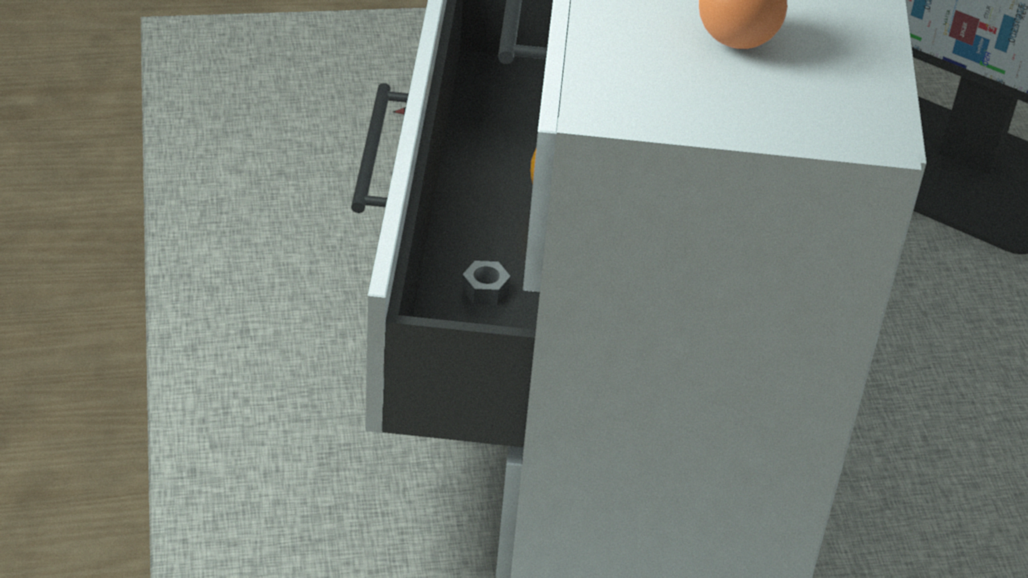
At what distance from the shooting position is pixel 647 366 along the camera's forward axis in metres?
1.275

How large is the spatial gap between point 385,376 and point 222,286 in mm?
431

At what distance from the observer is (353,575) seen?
149.3 centimetres

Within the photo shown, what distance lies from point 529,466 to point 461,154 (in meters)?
0.361

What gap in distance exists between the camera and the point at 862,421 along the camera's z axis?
1655mm

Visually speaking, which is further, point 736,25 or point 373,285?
point 373,285

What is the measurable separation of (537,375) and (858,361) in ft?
0.706

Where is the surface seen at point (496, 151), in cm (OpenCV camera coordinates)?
(-1.5, -11.8, 162.1)

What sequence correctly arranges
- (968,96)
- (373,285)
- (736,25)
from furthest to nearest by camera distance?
(968,96), (373,285), (736,25)

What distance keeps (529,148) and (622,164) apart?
472 millimetres

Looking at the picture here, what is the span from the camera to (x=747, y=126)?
1.166 metres

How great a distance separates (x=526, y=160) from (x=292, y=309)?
0.867ft

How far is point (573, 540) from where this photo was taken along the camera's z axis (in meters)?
1.403

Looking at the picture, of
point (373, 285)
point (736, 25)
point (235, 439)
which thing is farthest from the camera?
point (235, 439)

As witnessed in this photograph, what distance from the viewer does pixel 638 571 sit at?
1422 millimetres

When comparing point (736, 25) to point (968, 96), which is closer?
point (736, 25)

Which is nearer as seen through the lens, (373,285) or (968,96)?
(373,285)

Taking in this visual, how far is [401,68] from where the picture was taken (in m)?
1.989

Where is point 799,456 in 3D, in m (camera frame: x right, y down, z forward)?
(0.200, 0.117, 1.323)

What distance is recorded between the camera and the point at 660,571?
1.419 metres

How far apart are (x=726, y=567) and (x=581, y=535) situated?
112 mm

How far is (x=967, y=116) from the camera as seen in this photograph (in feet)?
6.177

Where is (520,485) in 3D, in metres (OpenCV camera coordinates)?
(0.004, 0.145, 1.400)
